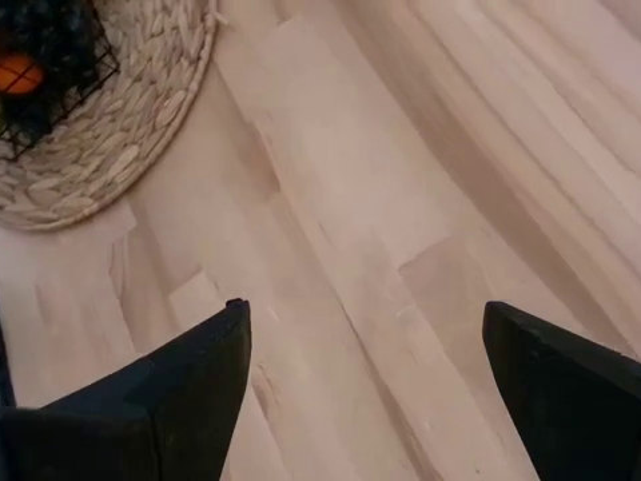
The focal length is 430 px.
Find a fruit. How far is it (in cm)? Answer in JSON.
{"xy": [14, 71], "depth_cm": 38.9}
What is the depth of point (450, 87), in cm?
31.7
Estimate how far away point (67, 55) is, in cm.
38.4
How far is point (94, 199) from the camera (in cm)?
41.0
